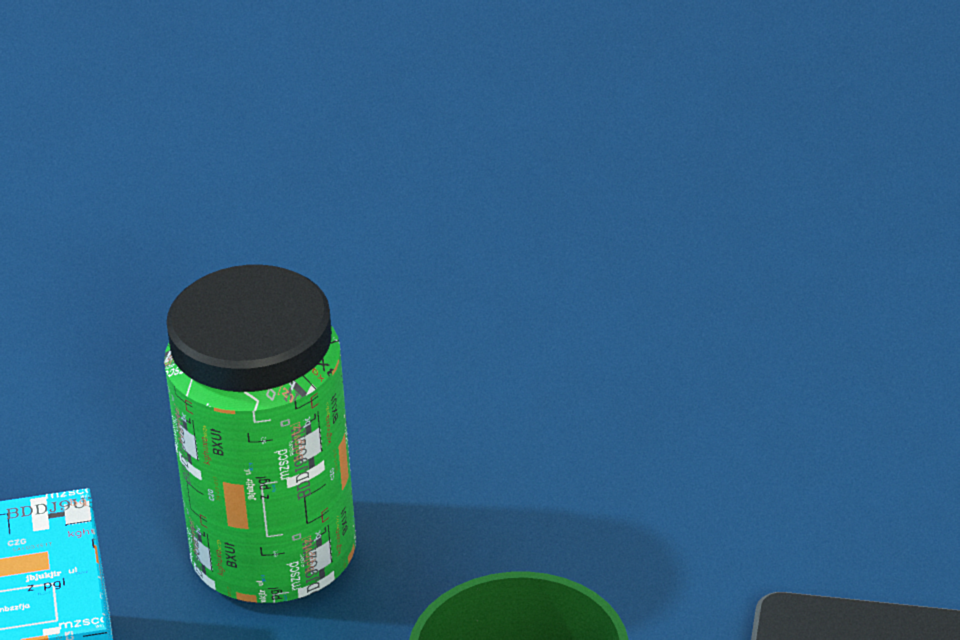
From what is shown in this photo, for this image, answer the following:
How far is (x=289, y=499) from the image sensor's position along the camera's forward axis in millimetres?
1083

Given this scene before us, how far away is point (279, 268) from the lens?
3.558ft

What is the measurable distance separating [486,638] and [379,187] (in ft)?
1.21

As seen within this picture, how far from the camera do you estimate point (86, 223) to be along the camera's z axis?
1316mm

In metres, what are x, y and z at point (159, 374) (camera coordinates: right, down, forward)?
(-0.137, 0.023, 1.232)

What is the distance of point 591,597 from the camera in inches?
38.72

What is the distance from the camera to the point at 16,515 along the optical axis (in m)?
1.07

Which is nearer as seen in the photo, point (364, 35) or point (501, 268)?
point (501, 268)

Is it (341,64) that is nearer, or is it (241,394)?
(241,394)

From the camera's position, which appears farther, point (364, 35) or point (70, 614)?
point (364, 35)

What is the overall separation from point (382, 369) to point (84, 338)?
132 mm

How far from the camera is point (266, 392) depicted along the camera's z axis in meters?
1.05

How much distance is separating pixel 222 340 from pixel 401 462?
0.15m

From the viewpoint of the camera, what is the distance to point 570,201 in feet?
4.32

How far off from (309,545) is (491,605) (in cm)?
12.5

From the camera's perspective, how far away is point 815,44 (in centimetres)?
140.9

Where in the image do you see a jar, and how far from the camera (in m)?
(260, 433), 1.060 m

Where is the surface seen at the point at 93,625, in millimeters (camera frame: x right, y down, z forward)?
(-137, 108, 1022)
